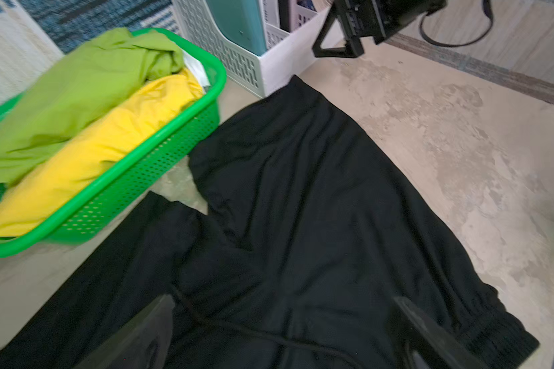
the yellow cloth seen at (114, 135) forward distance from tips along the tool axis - 22.0 cm
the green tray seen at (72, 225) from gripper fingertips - 33.4 cm
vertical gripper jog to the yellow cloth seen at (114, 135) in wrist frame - up by 0.8 cm
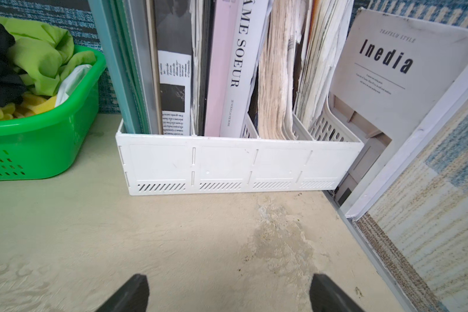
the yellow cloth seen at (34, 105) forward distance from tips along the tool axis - 18.0 cm
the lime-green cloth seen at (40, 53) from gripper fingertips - 32.6 cm
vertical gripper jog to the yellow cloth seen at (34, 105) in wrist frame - up by 5.2 cm
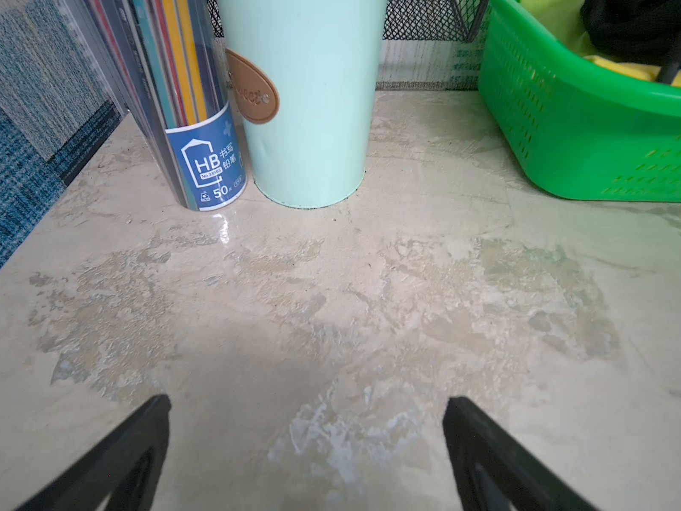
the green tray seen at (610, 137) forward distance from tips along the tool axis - 13.3 cm
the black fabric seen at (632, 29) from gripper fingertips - 27.8 cm
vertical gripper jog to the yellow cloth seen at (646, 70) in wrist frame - up by 10.0 cm
